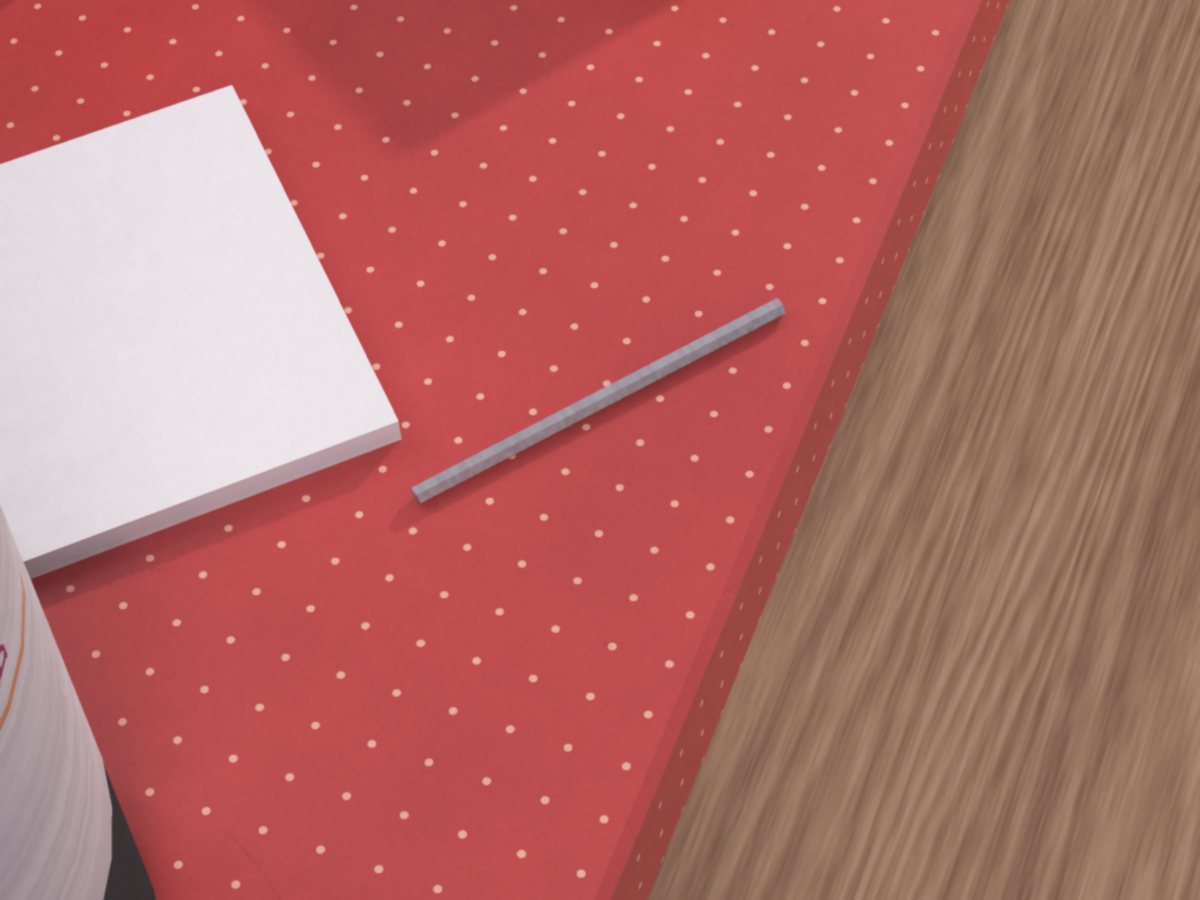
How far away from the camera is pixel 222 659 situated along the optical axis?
16.29 inches

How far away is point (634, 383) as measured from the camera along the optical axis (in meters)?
0.438

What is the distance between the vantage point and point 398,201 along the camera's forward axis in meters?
0.467

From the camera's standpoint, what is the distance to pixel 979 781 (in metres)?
1.220

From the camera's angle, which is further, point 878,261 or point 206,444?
point 878,261

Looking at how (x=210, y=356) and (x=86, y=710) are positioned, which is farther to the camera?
(x=210, y=356)

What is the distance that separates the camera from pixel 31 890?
32.0 cm

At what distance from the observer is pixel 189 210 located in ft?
1.512

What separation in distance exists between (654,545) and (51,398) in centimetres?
10.4

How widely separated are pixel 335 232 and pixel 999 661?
83.9 centimetres

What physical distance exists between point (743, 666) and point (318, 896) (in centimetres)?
87.8

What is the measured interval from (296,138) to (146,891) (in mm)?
156

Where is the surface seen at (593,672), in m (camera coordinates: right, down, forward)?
(-0.001, 0.035, 0.410)

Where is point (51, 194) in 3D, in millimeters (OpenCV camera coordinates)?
(-96, -45, 464)

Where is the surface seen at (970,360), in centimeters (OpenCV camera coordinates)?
(19.1, -4.6, 136.0)

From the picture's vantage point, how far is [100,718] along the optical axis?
0.408 m

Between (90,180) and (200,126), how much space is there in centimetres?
2.2

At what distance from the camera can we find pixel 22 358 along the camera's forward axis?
443 millimetres

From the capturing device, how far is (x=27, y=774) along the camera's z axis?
0.311m

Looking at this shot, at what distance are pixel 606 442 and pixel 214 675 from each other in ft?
0.246

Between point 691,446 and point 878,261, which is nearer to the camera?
point 691,446
